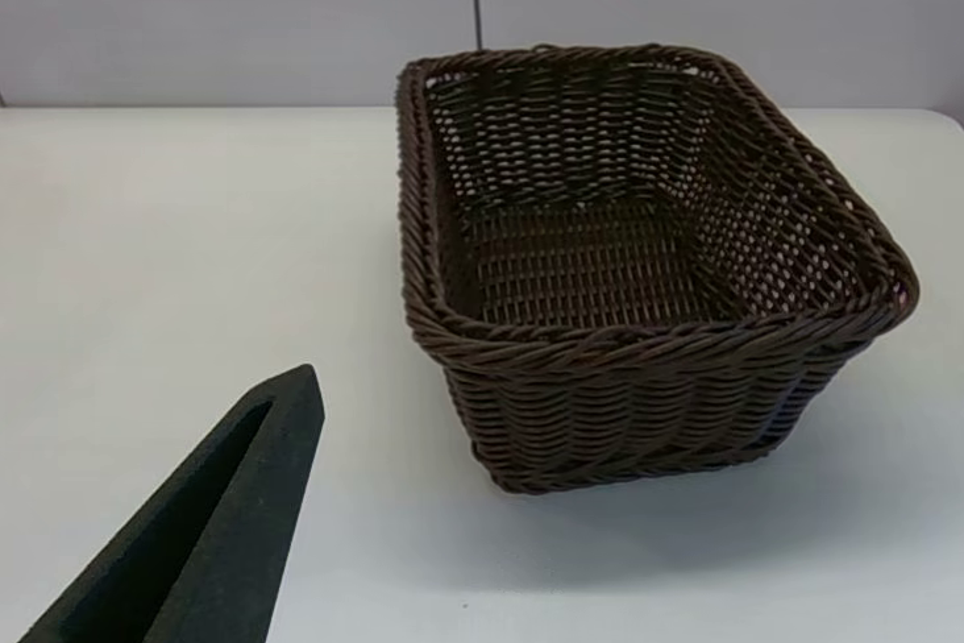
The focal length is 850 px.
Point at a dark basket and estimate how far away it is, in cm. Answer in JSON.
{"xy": [660, 272], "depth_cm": 48.4}
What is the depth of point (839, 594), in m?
0.320
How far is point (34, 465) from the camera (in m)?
0.382
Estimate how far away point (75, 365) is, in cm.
44.0
